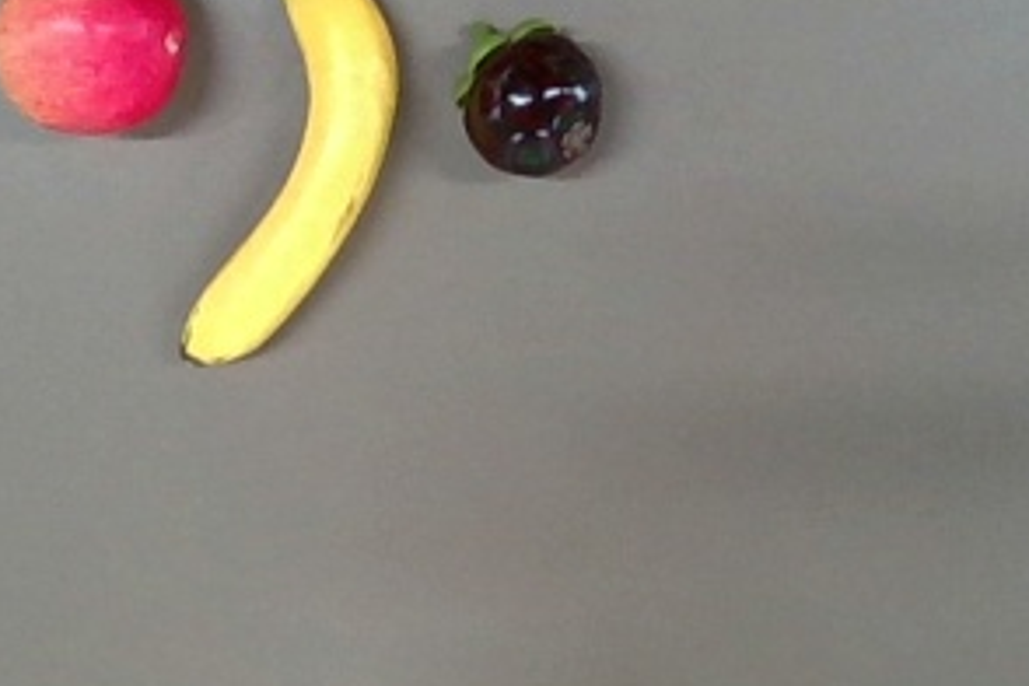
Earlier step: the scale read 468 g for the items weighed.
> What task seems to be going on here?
Possibly picking up or sorting fruit.
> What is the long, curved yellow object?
It is a banana.
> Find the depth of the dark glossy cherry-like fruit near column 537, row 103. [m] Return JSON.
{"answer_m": 0.555}
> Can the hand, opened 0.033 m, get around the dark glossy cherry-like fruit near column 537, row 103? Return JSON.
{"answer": false}
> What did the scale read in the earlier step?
The scale read 468 g.
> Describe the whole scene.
Three fruit-like items lie near the top left of a plain grey surface: a pinkish-red round one cut off by the edge of the photo, a yellow banana, and a dark glossy round one with green leaves. The rest of the surface is empty.
